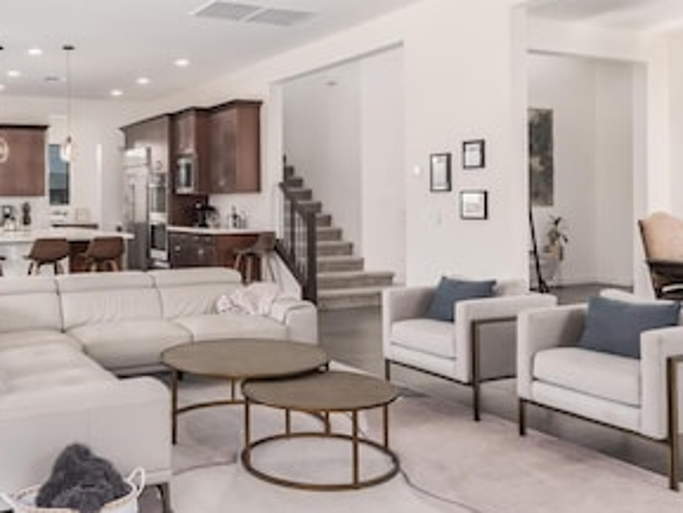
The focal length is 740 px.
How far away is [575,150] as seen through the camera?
1120 cm

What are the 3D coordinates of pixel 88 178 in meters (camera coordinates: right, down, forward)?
(-4.31, -1.32, 12.08)

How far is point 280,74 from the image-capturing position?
8946 millimetres

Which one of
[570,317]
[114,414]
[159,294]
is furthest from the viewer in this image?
[159,294]

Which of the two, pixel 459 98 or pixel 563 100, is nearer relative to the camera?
pixel 459 98

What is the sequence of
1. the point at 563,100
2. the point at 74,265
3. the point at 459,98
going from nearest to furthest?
the point at 459,98, the point at 74,265, the point at 563,100

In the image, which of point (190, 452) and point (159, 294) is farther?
point (159, 294)

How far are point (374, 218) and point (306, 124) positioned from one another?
203 centimetres

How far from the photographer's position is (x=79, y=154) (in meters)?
12.0

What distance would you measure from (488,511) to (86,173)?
10.3 m

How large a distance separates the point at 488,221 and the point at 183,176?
17.6 ft

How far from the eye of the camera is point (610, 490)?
3.65 metres

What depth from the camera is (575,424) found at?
4.70 metres

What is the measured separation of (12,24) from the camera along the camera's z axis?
6.83m

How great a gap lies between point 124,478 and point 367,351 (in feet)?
12.7

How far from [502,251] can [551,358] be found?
2.06 meters

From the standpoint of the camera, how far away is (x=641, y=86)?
29.0 ft

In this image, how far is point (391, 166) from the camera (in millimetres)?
10447

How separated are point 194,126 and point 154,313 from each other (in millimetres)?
5246

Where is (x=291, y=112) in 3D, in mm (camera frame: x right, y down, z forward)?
(-789, -2227, 11329)

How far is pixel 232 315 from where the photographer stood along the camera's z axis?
533 cm

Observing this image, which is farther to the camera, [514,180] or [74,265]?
[74,265]

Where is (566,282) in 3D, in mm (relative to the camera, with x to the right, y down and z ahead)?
(3069, 324, 11220)
